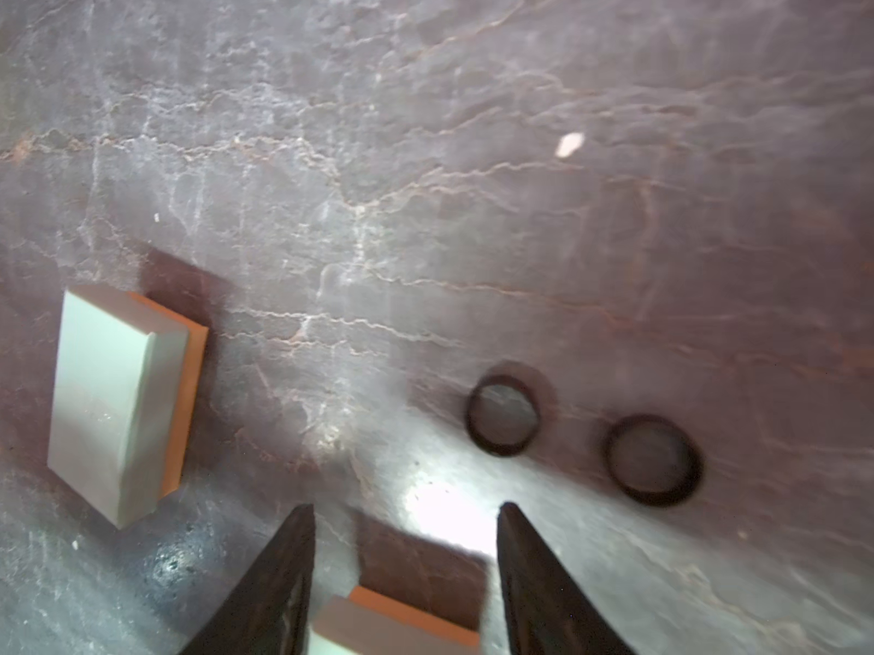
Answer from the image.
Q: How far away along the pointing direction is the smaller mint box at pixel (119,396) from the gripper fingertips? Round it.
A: 0.05 m
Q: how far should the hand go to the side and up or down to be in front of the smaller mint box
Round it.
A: left 0.11 m, then up 0.00 m
